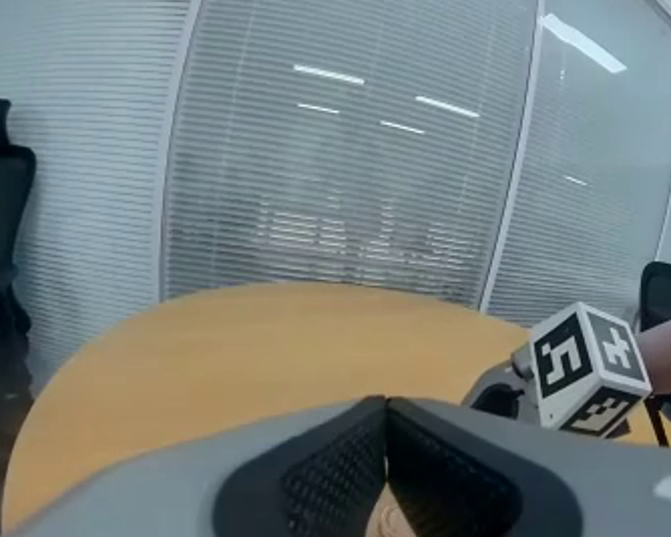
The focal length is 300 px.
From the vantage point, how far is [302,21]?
0.743 metres

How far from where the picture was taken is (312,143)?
84.9cm

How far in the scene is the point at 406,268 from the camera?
3.205 ft

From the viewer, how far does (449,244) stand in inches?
37.99

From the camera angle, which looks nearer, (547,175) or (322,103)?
(322,103)

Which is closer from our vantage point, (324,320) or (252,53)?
(324,320)

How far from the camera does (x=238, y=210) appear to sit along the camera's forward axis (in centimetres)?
88.8

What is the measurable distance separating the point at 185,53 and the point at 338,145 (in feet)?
1.737

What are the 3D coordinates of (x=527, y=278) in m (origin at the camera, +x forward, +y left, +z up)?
(1.022, -0.733, -0.047)

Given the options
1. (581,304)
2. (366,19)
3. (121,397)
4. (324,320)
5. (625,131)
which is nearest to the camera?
(581,304)

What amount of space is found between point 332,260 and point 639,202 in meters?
1.463

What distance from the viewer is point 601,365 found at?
5.82 inches

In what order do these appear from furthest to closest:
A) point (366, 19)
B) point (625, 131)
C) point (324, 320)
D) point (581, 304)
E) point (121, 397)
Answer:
point (625, 131)
point (366, 19)
point (324, 320)
point (121, 397)
point (581, 304)

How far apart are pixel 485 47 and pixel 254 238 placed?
98.5cm

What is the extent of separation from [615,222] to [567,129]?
518mm

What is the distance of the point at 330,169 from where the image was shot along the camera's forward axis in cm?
87.4

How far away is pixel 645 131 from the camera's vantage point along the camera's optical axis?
889 mm

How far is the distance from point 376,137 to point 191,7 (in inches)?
27.21

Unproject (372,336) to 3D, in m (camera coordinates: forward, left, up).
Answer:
(0.600, -0.073, -0.138)

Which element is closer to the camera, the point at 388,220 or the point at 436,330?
the point at 436,330

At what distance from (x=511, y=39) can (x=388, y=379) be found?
1145mm

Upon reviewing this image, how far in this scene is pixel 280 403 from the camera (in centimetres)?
37.6

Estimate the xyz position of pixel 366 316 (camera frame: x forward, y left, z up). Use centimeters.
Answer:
(69.8, -7.1, -11.3)
